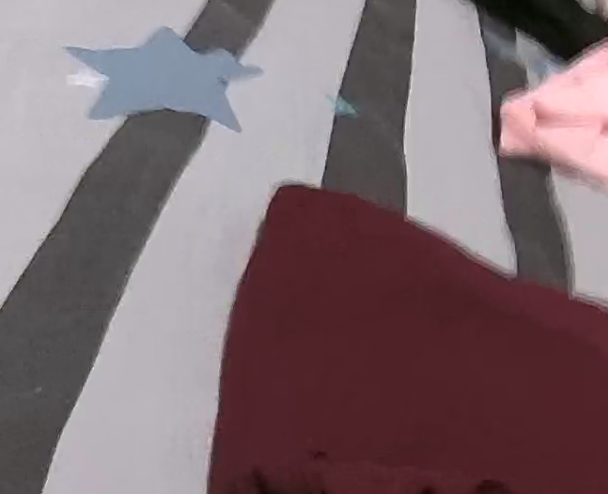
- The surface at (353, 391) or the surface at (329, 126): which one is nearer the camera?
Options: the surface at (353, 391) | the surface at (329, 126)
- the surface at (353, 391)
- What's the 3D distance the surface at (53, 305) to the surface at (586, 363)?
Options: 481 mm | 722 mm | 213 mm | 320 mm
- 213 mm
- I want to know how far the surface at (303, 34) is from the camera.
Options: 79 mm | 37 mm | 355 mm | 168 mm
- 355 mm
